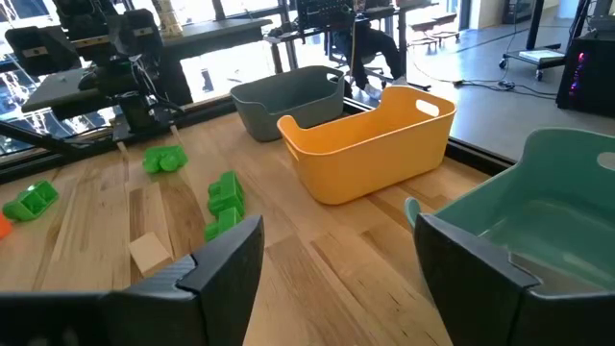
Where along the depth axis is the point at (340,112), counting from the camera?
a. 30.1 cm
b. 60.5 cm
b

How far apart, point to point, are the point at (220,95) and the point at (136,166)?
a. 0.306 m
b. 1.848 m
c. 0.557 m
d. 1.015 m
a

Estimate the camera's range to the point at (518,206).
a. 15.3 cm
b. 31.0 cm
b

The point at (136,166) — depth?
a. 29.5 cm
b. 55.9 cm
b

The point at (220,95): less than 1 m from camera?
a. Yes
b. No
a

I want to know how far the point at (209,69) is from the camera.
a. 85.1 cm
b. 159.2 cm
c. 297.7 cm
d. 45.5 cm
c

